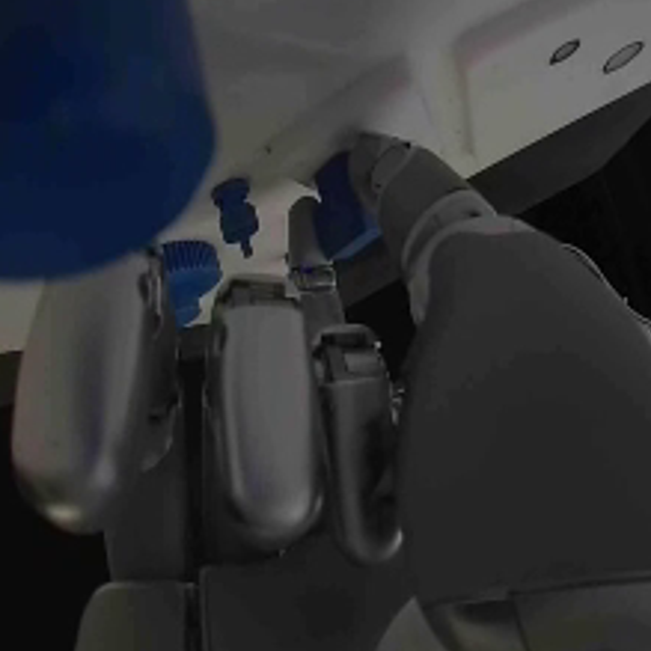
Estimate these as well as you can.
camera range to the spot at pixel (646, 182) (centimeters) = 103.6
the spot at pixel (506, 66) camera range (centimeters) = 11.6
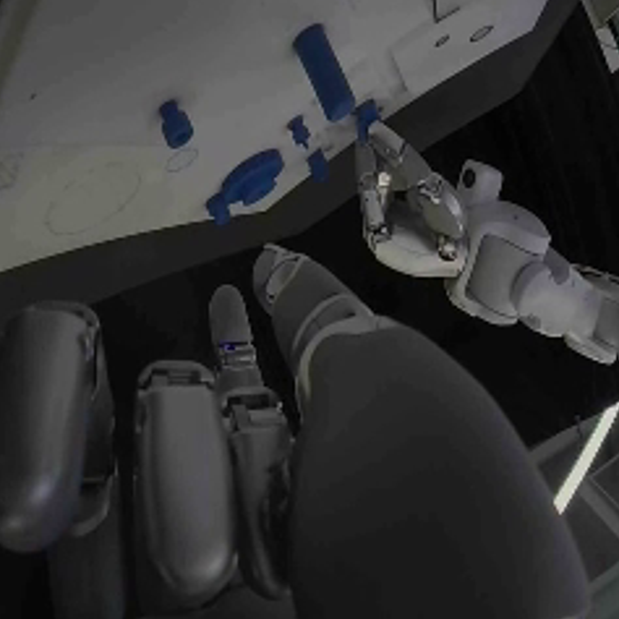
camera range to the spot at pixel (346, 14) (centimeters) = 15.5
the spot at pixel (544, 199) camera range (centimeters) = 117.7
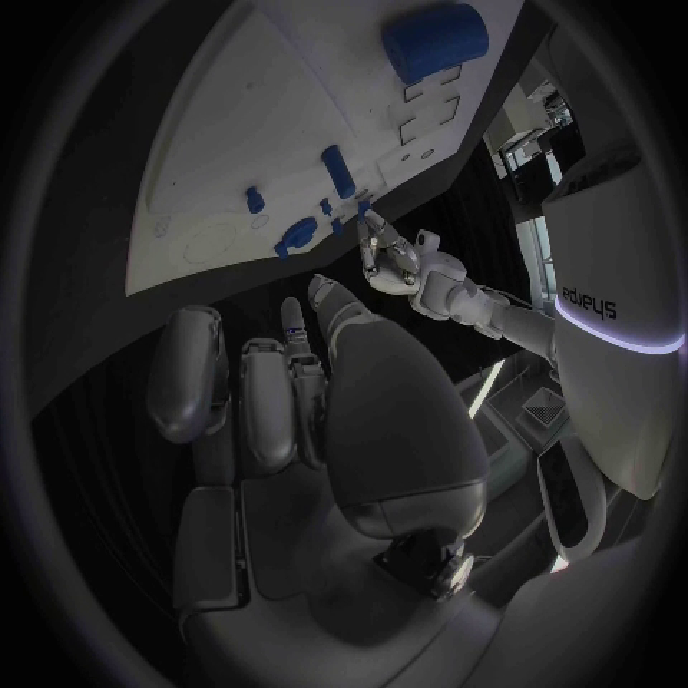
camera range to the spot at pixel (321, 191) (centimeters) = 22.2
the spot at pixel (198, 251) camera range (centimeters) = 16.7
